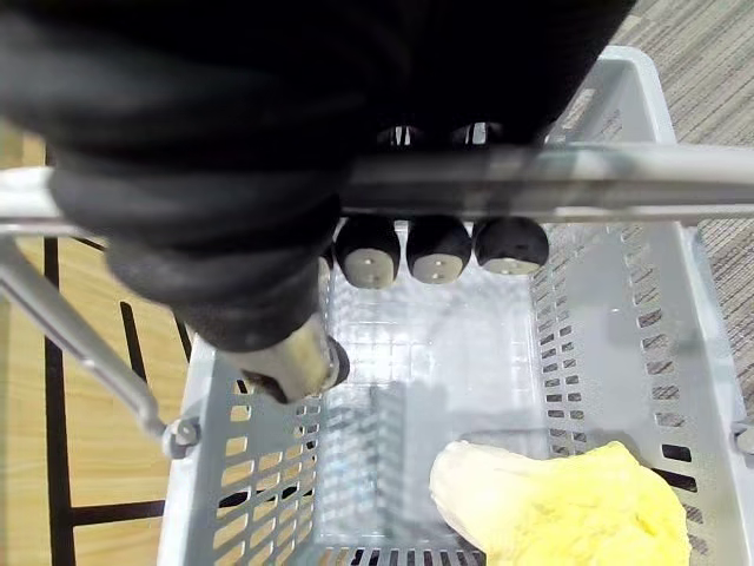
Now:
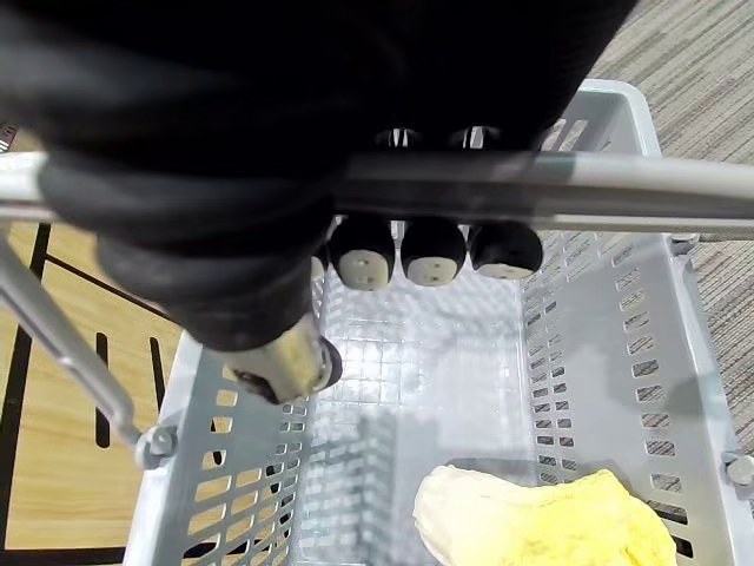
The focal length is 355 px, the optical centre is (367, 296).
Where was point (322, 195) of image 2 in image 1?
on the gripper
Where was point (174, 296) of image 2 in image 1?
on the gripper
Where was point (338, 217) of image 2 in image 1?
on the gripper
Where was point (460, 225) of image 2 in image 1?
on the gripper
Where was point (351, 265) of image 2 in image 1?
on the gripper
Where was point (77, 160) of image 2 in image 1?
on the gripper
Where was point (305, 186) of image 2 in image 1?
on the gripper
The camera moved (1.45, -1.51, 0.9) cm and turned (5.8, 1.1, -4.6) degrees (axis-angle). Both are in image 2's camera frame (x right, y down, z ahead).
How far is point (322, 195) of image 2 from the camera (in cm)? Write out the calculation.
Same point in image 1: it moves with the camera, so can't triangulate
Depth ~ 6.2 cm
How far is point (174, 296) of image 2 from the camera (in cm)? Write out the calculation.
Same point in image 1: it moves with the camera, so can't triangulate
Depth ~ 6.0 cm
